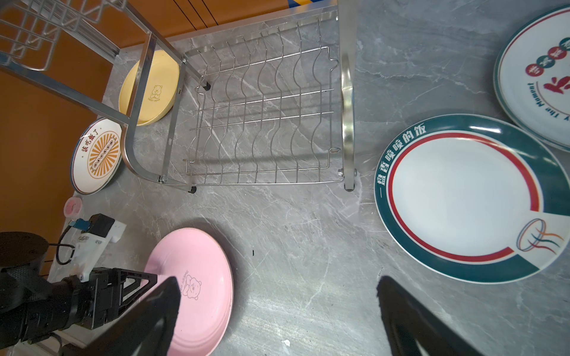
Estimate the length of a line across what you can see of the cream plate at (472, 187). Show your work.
Real size ≈ 19.8 cm
Edge pixels: (472, 115), (472, 281)
Size in the image = 281 - 115 = 166 px
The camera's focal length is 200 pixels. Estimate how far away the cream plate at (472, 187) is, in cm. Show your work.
Depth = focal length × real size / size in the image = 200 × 19.8 / 166 = 23.9 cm
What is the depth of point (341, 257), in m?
0.302
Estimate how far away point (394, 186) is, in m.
0.291
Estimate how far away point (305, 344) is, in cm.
29.1
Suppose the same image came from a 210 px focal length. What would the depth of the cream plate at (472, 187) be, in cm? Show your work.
Depth = focal length × real size / size in the image = 210 × 19.8 / 166 = 25.0 cm
